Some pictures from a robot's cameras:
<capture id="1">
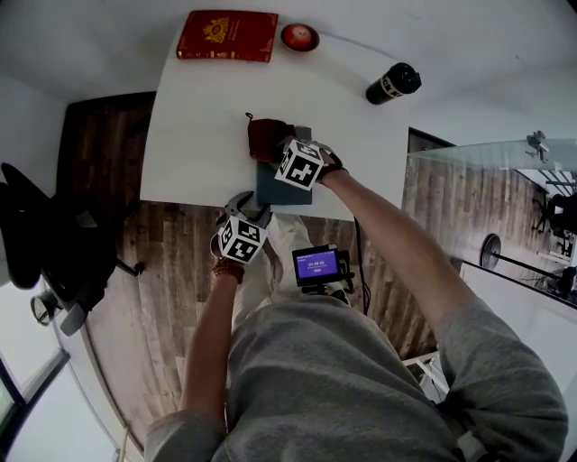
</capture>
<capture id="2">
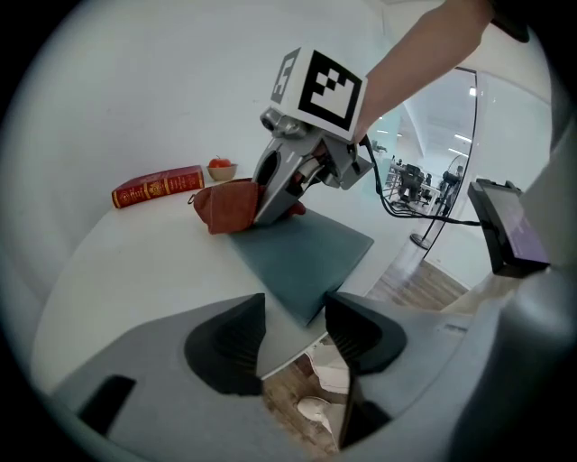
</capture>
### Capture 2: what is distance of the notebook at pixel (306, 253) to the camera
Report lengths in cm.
About 13.3 centimeters.

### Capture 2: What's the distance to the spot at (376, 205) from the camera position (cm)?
About 37.8 centimeters.

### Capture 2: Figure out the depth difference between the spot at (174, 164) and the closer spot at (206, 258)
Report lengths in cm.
About 24.4 centimeters.

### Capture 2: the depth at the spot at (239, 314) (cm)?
About 6.1 centimeters.

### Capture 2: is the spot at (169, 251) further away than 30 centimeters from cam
Nope.

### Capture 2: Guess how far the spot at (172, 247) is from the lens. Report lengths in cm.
About 14.9 centimeters.

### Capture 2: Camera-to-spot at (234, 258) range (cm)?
About 15.0 centimeters.

